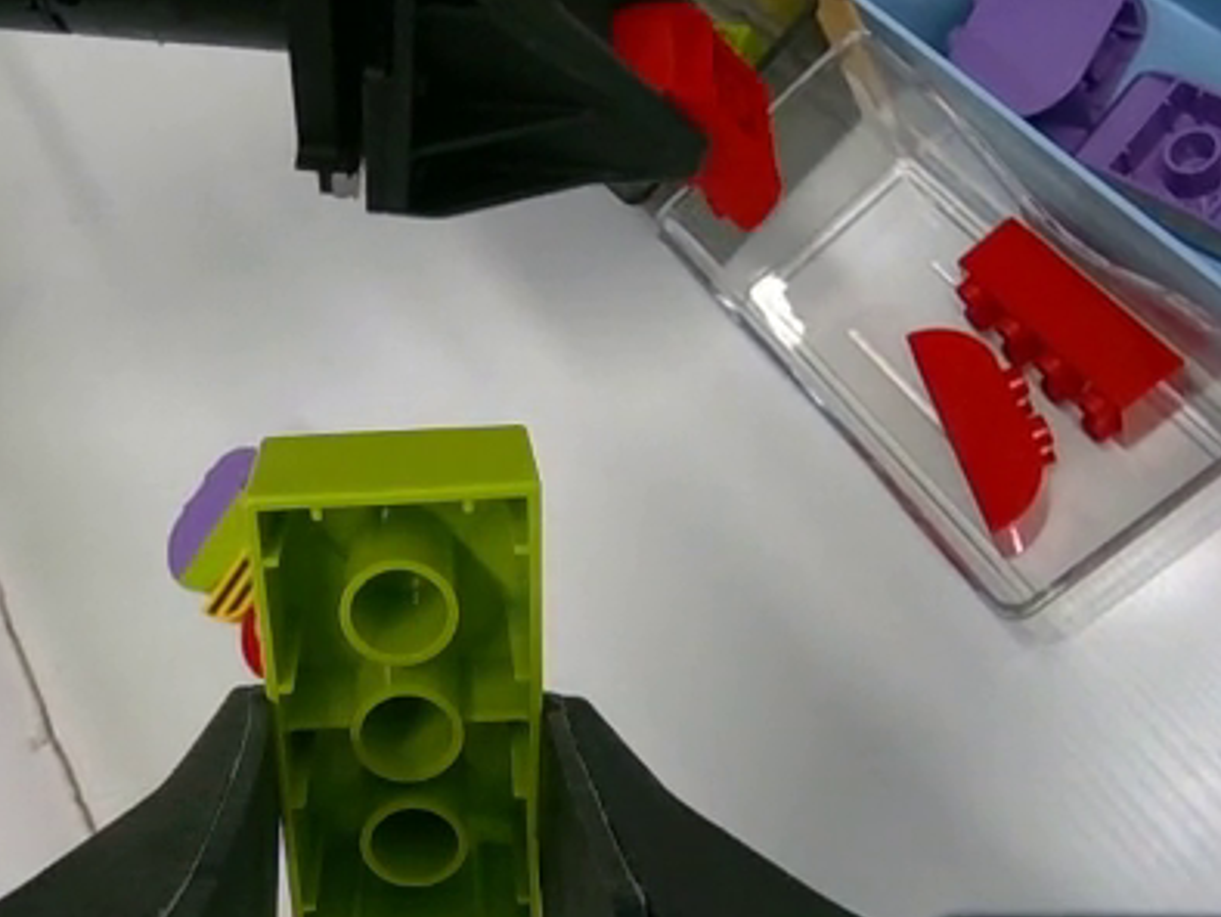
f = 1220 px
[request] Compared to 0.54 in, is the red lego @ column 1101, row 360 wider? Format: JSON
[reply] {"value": true}
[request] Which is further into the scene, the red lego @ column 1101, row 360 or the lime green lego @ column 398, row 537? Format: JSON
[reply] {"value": "red lego"}
